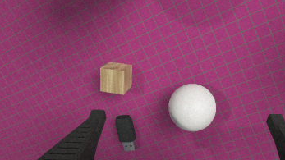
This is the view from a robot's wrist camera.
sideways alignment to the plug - Left 2.1 in
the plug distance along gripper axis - 1.9 in
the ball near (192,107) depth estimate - 6.8 in
